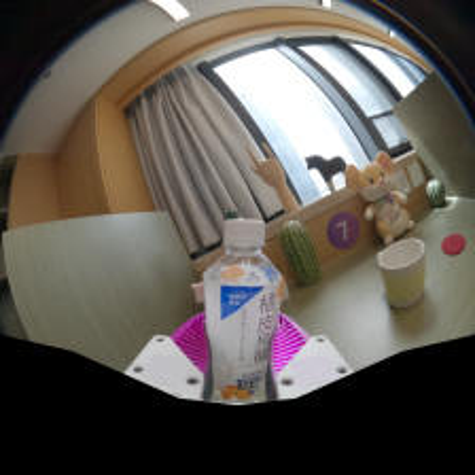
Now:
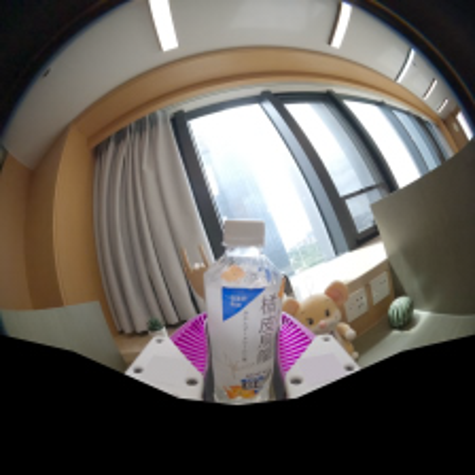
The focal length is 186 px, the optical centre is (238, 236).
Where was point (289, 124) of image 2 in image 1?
[308, 61]
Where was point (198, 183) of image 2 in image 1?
[239, 112]
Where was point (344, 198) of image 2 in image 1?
[371, 118]
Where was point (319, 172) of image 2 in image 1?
[344, 97]
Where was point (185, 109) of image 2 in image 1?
[207, 59]
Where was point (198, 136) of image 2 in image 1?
[227, 78]
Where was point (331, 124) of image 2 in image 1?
[344, 61]
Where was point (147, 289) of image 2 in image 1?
[211, 202]
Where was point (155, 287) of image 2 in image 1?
[220, 198]
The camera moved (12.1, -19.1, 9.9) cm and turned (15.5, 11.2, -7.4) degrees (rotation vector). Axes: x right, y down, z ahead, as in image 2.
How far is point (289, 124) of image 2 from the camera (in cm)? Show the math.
In image 1: (308, 61)
Lens distortion: too large to triangulate
Depth: about 113.8 cm
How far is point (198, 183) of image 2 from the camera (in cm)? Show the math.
In image 1: (239, 112)
Lens distortion: too large to triangulate
Depth: about 105.8 cm
